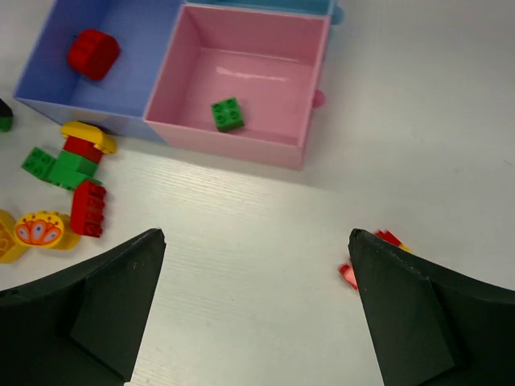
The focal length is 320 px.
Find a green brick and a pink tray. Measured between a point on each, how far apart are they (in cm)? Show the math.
Green brick: at (226, 112), depth ~ 36.8 cm
Pink tray: at (260, 58), depth ~ 40.5 cm
Offset across the image ~ 8.8 cm
Depth offset = 40.5 - 36.8 = 3.7 cm
Total distance = sqrt(offset across the image**2 + depth offset**2) = sqrt(8.8**2 + 3.7**2) = 9.5 cm
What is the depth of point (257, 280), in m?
0.34
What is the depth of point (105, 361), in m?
0.09
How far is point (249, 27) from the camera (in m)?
0.37
